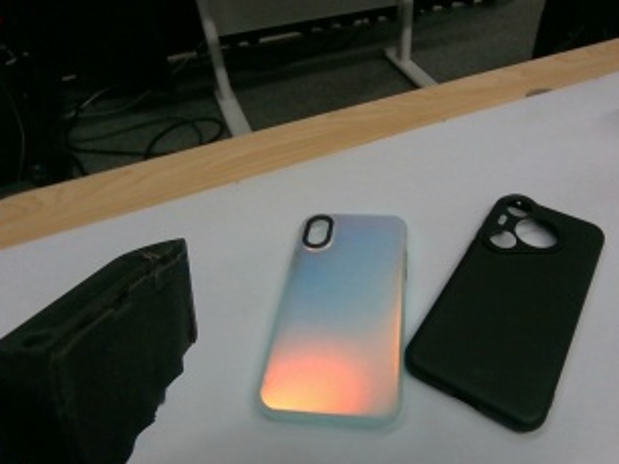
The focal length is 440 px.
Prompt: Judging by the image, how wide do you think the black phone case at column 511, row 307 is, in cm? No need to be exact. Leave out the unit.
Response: 7

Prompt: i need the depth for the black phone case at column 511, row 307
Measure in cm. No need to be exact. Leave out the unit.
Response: 26

